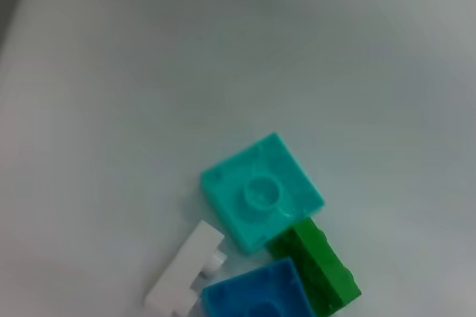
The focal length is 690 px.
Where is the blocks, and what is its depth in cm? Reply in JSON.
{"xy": [262, 191], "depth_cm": 23.7}
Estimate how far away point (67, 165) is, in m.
0.238
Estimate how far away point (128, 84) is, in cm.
25.2
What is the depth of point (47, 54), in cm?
25.1
